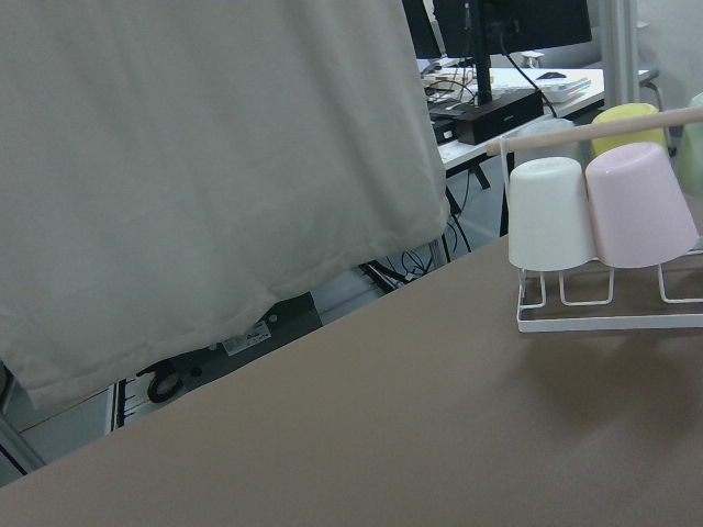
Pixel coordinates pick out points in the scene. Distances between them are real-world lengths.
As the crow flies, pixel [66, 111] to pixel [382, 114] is 0.451 m.
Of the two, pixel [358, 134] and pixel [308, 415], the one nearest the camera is pixel [308, 415].
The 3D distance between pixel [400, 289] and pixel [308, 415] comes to 0.221 m.
